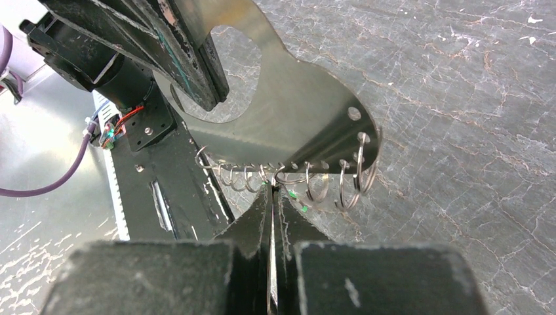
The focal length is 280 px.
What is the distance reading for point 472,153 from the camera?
0.238 m

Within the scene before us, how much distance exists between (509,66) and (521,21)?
5.7 cm

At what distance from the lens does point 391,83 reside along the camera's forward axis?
29.5cm

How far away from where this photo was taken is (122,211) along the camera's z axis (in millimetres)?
341

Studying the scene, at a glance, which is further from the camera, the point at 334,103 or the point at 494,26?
the point at 494,26

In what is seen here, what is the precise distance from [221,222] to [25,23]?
11.03 inches

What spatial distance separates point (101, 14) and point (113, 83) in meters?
0.288

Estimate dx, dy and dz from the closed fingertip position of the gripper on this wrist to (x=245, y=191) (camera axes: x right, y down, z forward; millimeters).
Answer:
(-31, 18, 149)

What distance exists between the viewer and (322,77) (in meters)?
0.084

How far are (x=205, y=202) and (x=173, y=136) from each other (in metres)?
0.114

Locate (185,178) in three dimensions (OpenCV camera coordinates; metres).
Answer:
(-0.106, 0.024, 0.332)

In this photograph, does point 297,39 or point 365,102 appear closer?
point 365,102

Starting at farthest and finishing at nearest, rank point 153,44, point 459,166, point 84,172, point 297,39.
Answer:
point 84,172, point 297,39, point 459,166, point 153,44

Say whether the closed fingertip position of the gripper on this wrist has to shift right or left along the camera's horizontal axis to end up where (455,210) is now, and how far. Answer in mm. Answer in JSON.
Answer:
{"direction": "right", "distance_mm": 144}

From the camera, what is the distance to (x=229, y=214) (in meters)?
0.293

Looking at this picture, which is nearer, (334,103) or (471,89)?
(334,103)

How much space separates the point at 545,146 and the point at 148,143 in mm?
409

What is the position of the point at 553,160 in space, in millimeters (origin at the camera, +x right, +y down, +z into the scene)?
(213, 1, 216)

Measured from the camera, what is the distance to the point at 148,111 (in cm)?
39.7

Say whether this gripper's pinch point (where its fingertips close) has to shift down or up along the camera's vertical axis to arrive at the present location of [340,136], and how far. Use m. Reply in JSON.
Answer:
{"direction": "up", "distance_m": 0.024}

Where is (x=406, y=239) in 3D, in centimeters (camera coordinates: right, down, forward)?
(10.5, 6.5, 22.7)

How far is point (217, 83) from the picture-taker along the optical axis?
0.404 ft

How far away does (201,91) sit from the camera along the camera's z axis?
121 millimetres

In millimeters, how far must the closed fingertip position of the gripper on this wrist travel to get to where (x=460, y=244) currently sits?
162

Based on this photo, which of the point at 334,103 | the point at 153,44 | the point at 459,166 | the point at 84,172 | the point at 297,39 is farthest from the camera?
the point at 84,172

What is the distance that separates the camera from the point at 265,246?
0.072 m

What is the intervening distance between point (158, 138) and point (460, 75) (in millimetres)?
352
